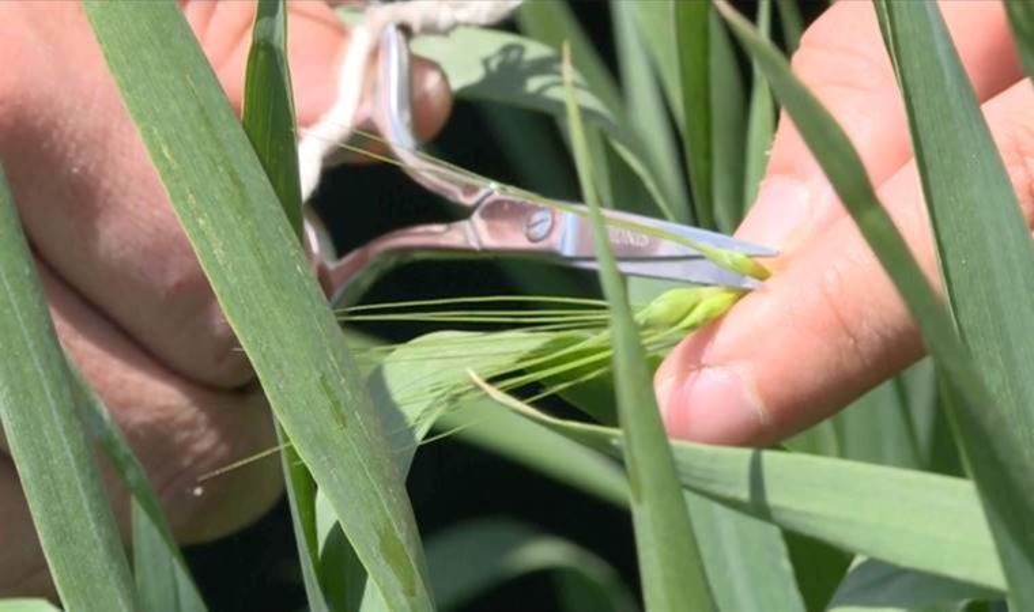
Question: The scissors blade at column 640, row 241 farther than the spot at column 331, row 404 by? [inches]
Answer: 3.1

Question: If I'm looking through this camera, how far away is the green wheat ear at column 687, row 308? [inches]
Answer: 14.5

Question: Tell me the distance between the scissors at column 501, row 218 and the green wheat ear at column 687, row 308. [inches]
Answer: 2.3

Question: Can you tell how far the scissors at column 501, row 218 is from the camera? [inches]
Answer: 16.4

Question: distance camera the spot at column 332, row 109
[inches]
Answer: 17.3

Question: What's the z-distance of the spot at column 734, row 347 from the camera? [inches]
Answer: 14.0

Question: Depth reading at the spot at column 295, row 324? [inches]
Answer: 12.3

